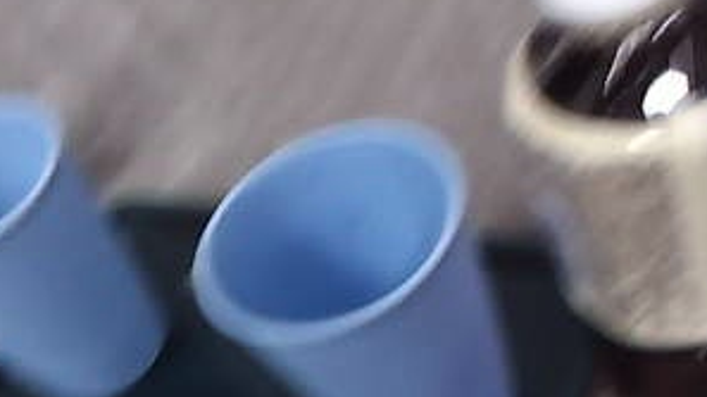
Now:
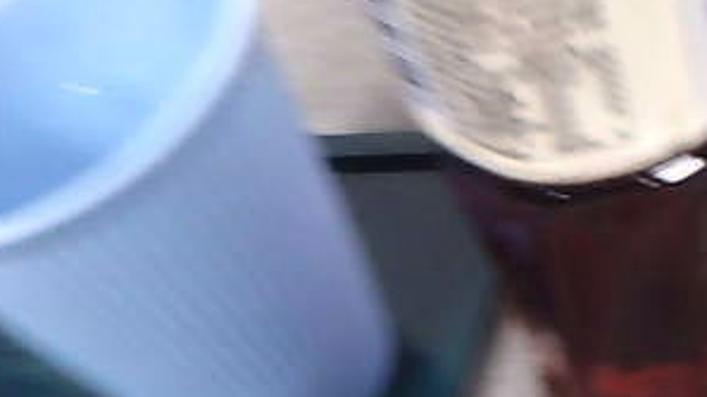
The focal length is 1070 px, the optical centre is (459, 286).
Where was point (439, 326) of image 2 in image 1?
[548, 394]
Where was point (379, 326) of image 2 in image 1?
[509, 392]
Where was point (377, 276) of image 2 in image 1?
[504, 351]
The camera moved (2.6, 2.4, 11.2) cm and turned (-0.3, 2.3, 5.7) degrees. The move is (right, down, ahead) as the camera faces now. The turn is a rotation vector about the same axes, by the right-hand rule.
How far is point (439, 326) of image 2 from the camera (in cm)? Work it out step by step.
Match in image 1: (548, 394)
Lens distortion: small
Corrected for the turn = (548, 394) rotated by (0.3, -2.3, -5.7) degrees = (515, 381)
Parallax in x = 515 - 439 = 76 px
Pixels from centre = 515 - 459 = 56 px
Depth = (focal length * move right - pixels from centre * move ahead) / parallax = (1070 * 2.6 - 56 * 11.2) / 76 = (2782 - 627.2) / 76 = 2154.8 / 76 = 28.4 cm
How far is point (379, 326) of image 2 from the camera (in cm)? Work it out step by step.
Match in image 1: (509, 392)
Lens distortion: small
Corrected for the turn = (509, 392) rotated by (0.3, -2.3, -5.7) degrees = (476, 383)
Parallax in x = 476 - 379 = 97 px
Pixels from centre = 476 - 459 = 17 px
Depth = (focal length * move right - pixels from centre * move ahead) / parallax = (1070 * 2.6 - 17 * 11.2) / 97 = (2782 - 190.4) / 97 = 2591.6 / 97 = 26.7 cm
